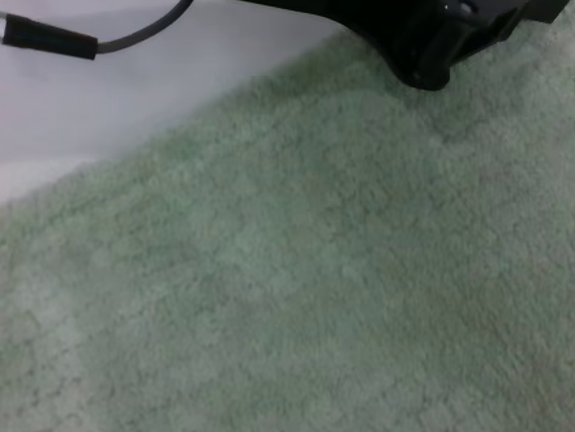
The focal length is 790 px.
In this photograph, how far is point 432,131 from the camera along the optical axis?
0.254 meters

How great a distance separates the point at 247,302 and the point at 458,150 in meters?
0.083

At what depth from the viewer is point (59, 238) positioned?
0.242m

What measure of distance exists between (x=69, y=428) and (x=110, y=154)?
0.087m

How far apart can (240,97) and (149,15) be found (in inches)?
1.93

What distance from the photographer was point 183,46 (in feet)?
0.900

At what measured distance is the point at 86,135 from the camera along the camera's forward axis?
25.9cm

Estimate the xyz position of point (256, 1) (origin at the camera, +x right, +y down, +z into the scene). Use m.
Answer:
(-0.009, -0.059, 0.218)

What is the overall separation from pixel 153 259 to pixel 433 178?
0.295 ft

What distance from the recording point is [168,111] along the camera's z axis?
0.861 ft

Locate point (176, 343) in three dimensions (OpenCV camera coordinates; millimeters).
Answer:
(-31, 36, 225)

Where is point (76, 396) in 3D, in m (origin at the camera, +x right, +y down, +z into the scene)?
(-0.058, 0.050, 0.220)

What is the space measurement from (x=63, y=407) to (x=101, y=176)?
7.3 cm

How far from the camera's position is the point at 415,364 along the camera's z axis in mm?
220

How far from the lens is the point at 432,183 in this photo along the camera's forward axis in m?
0.245

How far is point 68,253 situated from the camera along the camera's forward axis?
23.9cm

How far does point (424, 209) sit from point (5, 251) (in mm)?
127

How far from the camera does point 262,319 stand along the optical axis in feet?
0.746
